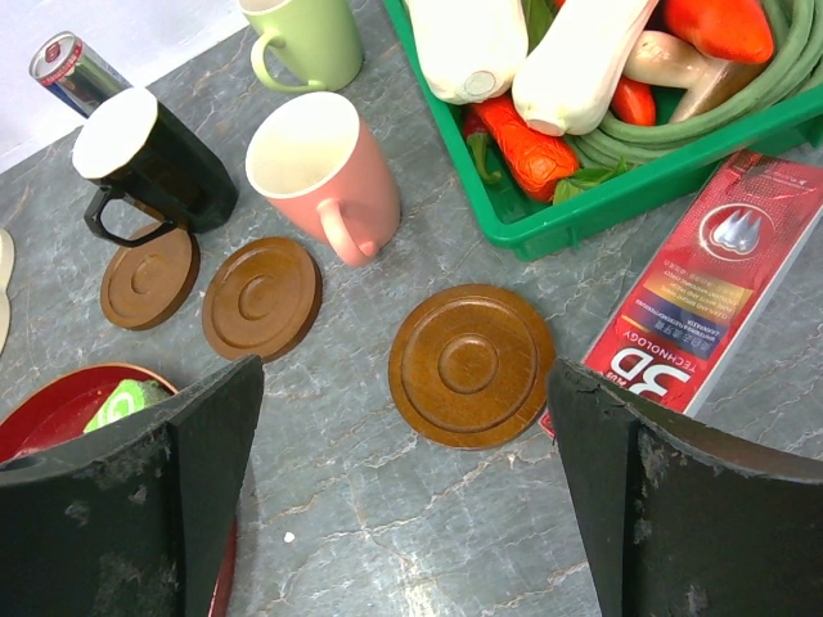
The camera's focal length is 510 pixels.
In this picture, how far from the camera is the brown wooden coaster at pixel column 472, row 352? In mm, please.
About 329 mm
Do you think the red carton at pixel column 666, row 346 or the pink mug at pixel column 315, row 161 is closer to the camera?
The red carton
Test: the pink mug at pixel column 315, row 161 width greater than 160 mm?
No
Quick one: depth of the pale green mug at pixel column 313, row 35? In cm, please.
About 41.8 cm
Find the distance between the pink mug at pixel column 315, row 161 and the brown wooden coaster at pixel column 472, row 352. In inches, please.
About 6.9 in
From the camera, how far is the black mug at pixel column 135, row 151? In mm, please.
About 367 mm
